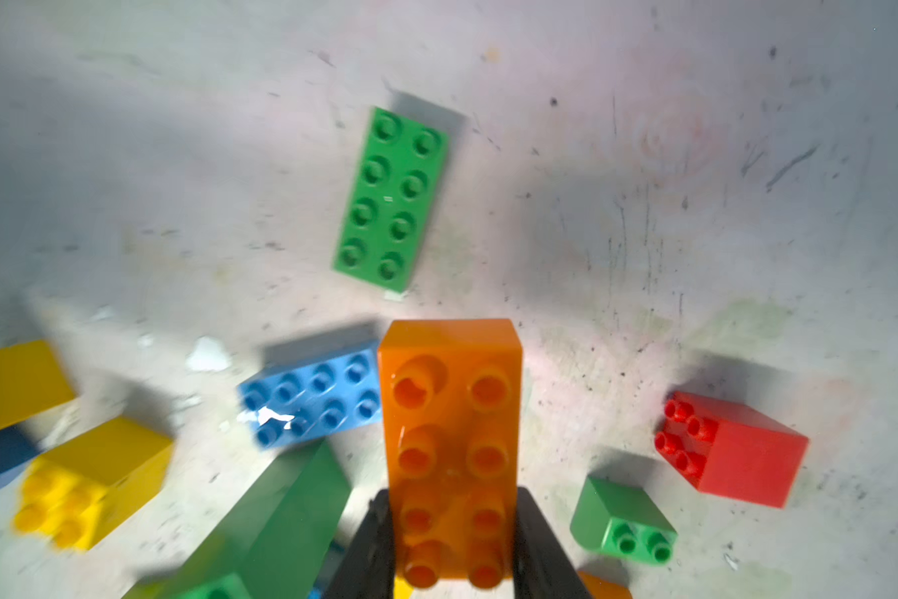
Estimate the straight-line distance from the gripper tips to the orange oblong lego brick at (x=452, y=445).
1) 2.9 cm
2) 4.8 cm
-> 1
